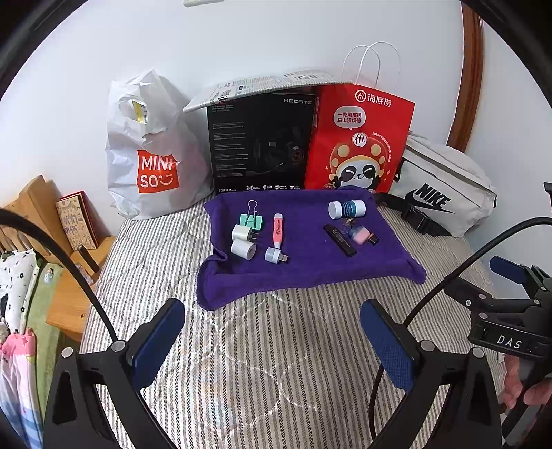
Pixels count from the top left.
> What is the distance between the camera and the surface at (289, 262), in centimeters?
34.8 cm.
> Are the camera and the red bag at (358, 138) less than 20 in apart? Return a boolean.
True
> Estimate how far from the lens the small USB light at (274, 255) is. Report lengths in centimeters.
33.1 cm.
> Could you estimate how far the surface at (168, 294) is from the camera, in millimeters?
300 mm.
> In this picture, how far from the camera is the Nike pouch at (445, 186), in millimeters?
376 mm.
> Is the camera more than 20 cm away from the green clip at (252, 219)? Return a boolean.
True
